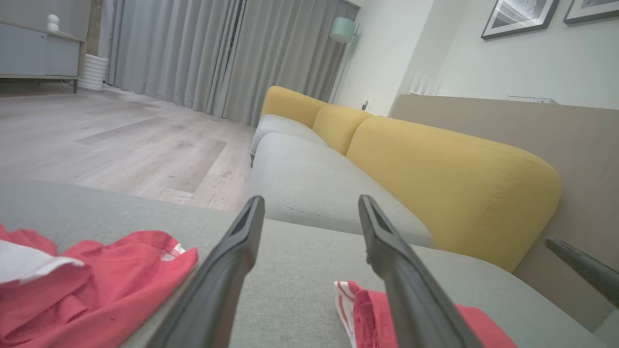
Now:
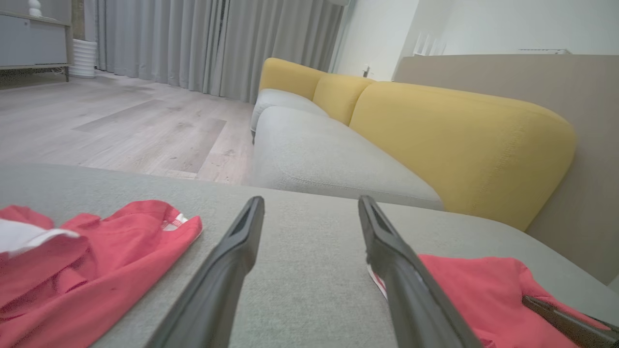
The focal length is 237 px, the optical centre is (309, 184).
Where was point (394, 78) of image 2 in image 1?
[391, 113]
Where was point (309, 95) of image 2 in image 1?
[309, 123]
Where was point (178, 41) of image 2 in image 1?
[187, 64]
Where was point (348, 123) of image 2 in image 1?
[345, 153]
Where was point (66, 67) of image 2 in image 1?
[75, 80]
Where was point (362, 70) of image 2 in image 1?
[361, 104]
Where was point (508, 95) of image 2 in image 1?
[497, 138]
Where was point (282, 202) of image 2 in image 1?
[276, 234]
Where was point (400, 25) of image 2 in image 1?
[398, 66]
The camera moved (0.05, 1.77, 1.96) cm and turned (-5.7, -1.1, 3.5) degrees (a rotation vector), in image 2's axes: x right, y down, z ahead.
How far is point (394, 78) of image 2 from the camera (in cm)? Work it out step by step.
Match in image 1: (391, 113)
Lens distortion: small
With the camera's turn undone = (391, 113) rotated by (5.7, 1.1, -3.5) degrees = (394, 81)
Parallax in y = 81 - 78 = 3 px, too small to triangulate
Depth by eye ≈ 178.6 cm
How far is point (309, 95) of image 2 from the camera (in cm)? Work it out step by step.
Match in image 1: (309, 123)
Lens distortion: small
With the camera's turn undone = (309, 123) rotated by (5.7, 1.1, -3.5) degrees = (309, 97)
Parallax in y = 97 - 95 = 2 px, too small to triangulate
Depth by eye ≈ 266.9 cm
